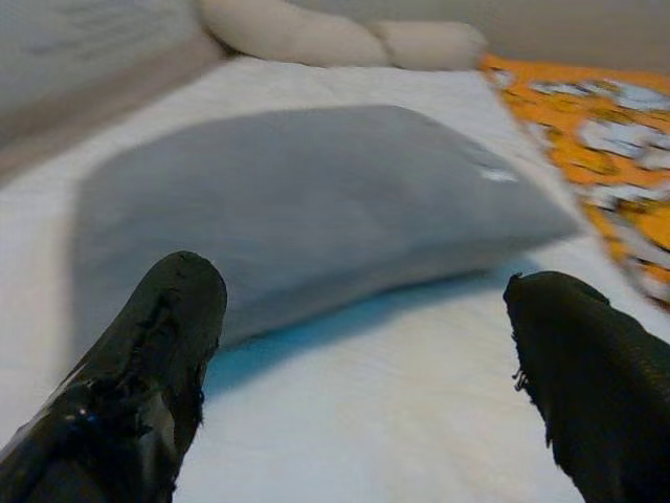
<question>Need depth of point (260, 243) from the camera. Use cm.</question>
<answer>26.8 centimeters</answer>
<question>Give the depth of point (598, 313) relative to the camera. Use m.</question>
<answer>0.077 meters</answer>
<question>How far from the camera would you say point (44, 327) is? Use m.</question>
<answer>0.347 meters</answer>
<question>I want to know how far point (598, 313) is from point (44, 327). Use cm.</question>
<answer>39.6 centimeters</answer>
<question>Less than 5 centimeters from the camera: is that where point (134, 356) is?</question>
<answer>No</answer>
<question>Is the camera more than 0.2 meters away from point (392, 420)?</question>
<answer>Yes</answer>
